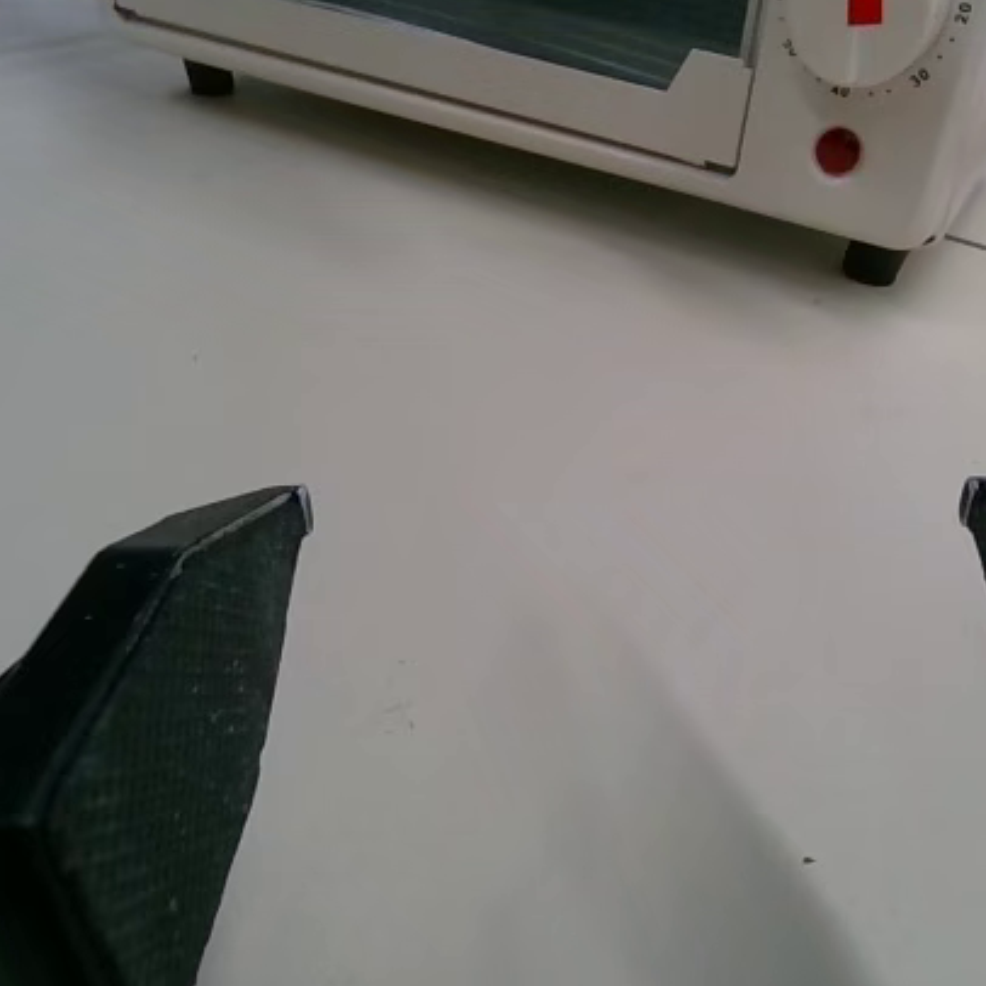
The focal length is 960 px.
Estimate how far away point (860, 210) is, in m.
0.265
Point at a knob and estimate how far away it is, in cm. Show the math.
Location: (868, 8)
Edge pixels: (788, 3), (948, 3)
Size in pixels = 948 - 788 = 160 px
Real size ~ 3.9 cm
Depth = focal length * real size / size in pixels = 960 * 3.9 / 160 = 23.4 cm
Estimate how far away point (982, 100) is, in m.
0.255
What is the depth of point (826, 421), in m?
0.219
